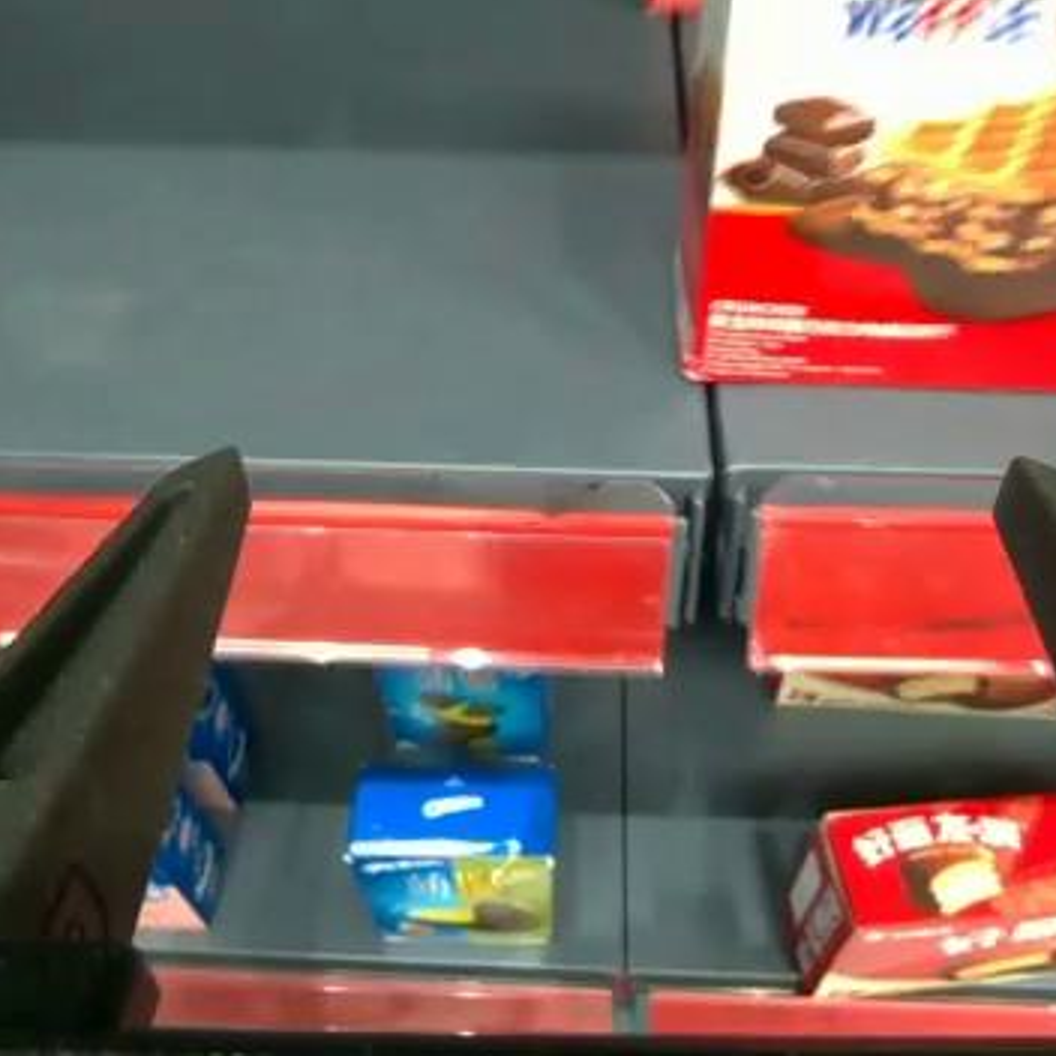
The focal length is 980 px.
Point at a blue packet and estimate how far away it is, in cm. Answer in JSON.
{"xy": [454, 829], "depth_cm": 47.7}
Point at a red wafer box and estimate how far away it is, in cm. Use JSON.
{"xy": [961, 892], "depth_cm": 47.2}
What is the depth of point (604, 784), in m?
0.622
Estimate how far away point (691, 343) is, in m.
0.242
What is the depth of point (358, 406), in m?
0.248
